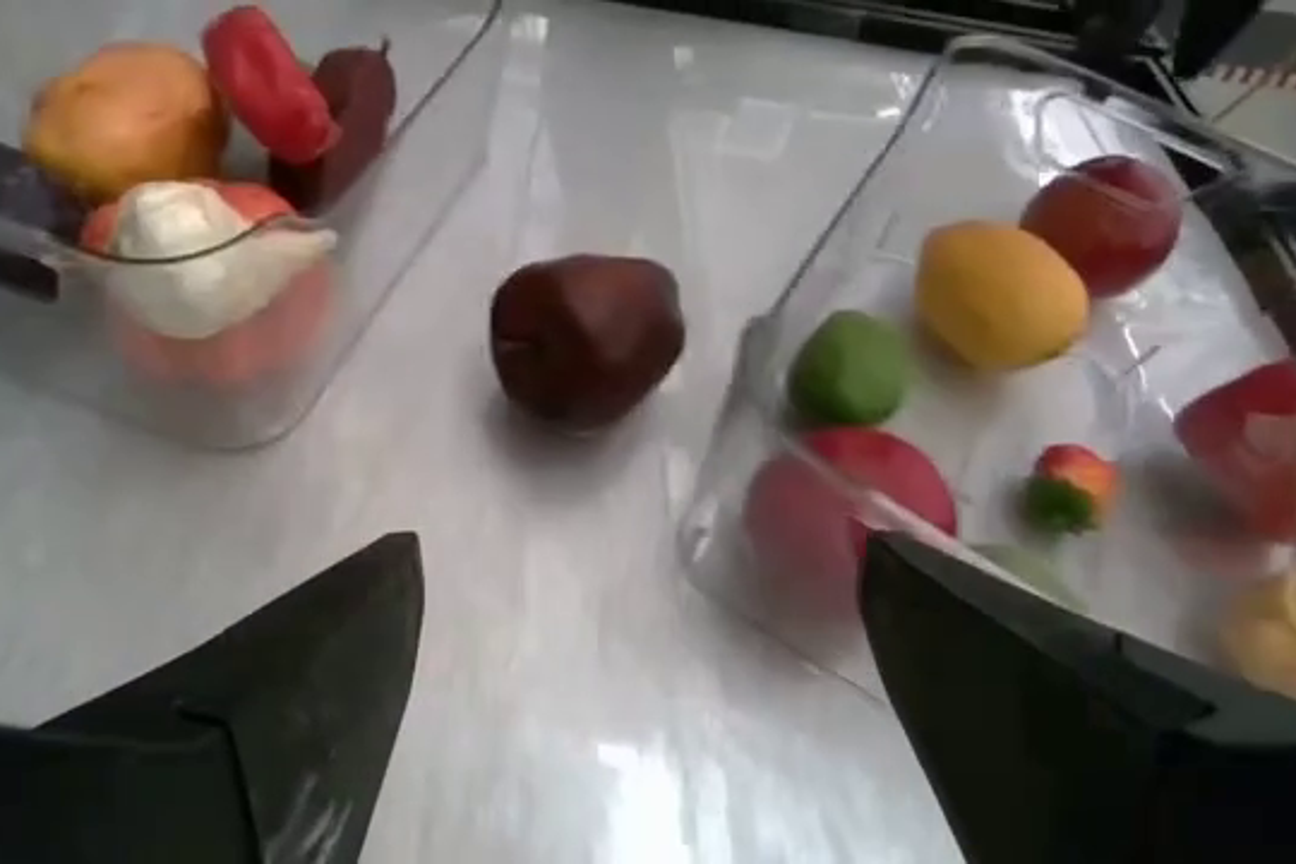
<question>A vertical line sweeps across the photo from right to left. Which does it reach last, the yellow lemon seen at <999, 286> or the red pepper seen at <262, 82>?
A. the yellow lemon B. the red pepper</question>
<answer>B</answer>
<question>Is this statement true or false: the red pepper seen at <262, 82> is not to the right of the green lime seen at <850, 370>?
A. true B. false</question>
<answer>A</answer>
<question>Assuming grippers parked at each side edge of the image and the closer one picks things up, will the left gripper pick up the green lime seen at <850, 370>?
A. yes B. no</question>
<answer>B</answer>
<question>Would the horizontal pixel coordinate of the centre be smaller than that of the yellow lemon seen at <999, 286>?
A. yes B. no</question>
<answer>A</answer>
